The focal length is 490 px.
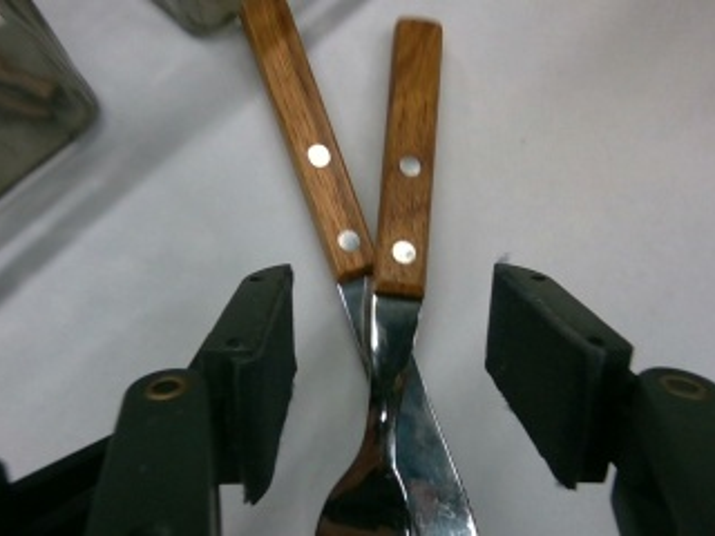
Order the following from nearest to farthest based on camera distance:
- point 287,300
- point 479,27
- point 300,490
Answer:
point 287,300, point 300,490, point 479,27

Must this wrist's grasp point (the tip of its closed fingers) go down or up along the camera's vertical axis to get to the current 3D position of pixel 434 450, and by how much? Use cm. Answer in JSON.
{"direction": "down", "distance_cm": 4.1}

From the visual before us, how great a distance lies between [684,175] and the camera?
0.16 metres

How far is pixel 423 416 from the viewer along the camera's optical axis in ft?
0.42

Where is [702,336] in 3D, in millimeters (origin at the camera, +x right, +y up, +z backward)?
(102, -20, -144)

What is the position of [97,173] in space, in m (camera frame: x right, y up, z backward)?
(-0.078, 0.028, -0.143)

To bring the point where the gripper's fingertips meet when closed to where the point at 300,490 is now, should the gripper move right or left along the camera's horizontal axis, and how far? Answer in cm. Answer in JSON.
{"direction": "left", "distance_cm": 2.4}

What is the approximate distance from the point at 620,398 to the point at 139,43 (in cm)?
16.8

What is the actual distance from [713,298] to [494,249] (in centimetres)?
6.9

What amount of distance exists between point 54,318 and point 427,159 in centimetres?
11.1

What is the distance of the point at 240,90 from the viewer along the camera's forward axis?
15.5 centimetres

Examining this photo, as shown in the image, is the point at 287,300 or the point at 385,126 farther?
the point at 385,126

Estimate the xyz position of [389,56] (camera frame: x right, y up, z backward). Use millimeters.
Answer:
(11, 71, -163)

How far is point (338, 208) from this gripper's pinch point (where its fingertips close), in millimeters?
35

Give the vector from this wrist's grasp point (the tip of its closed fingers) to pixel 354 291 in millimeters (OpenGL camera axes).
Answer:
(-10, 0, -22)

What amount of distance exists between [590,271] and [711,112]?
7.9 centimetres

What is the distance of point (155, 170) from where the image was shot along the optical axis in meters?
0.14

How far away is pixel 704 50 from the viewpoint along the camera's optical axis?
0.18 metres

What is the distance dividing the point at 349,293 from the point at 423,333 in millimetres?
24

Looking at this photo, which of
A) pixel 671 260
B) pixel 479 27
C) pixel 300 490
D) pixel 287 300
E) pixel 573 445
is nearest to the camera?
pixel 573 445

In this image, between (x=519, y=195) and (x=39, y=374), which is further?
(x=519, y=195)

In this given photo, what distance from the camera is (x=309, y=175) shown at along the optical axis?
137 millimetres

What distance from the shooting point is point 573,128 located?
0.16m

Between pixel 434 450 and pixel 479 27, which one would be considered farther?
pixel 479 27

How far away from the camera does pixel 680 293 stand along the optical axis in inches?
5.79

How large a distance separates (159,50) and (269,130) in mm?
47

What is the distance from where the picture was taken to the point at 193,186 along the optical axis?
0.473 feet
